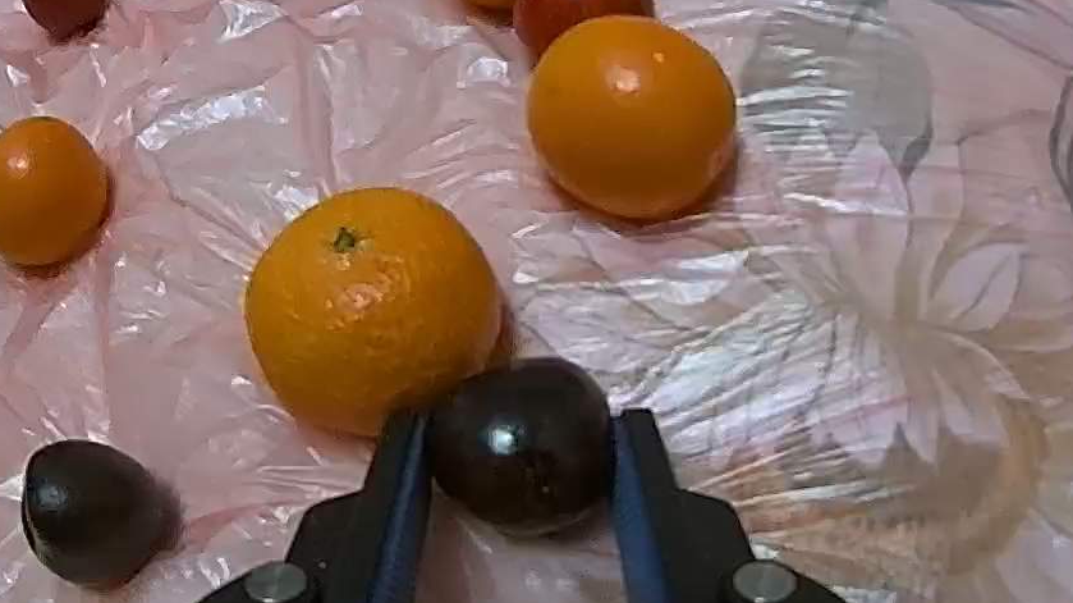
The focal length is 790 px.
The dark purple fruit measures 2.6 cm across.
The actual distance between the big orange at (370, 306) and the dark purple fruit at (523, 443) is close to 3.3 cm.
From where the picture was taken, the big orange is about 12.1 cm away.
